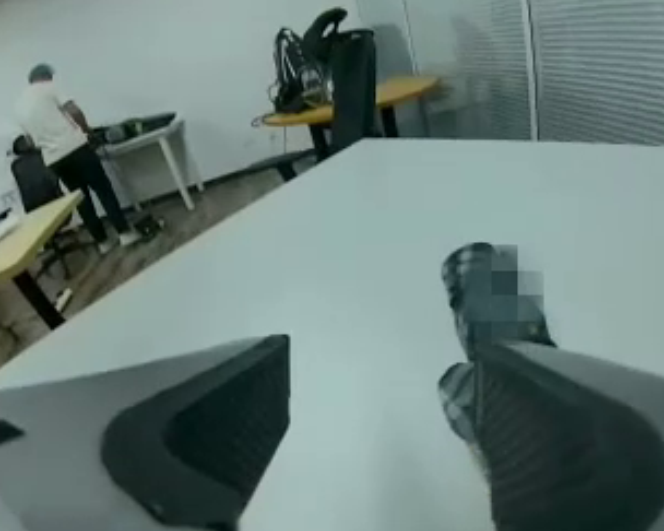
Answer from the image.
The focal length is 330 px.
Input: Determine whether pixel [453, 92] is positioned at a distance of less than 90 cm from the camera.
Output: Nope
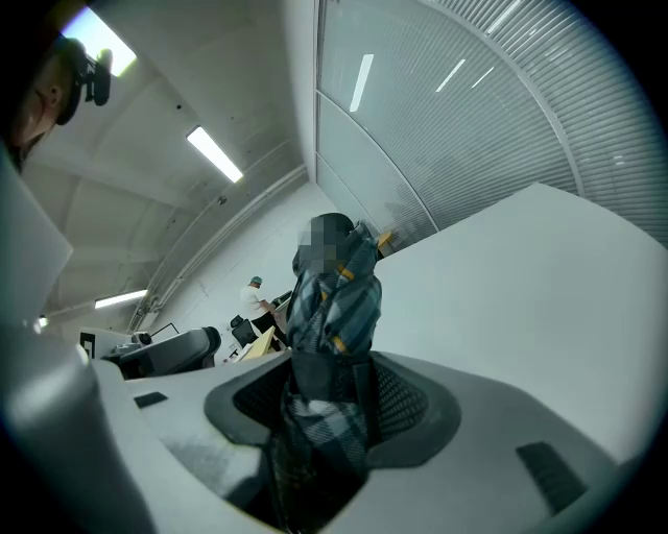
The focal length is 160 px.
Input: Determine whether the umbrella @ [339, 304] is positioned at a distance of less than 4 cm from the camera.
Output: Nope
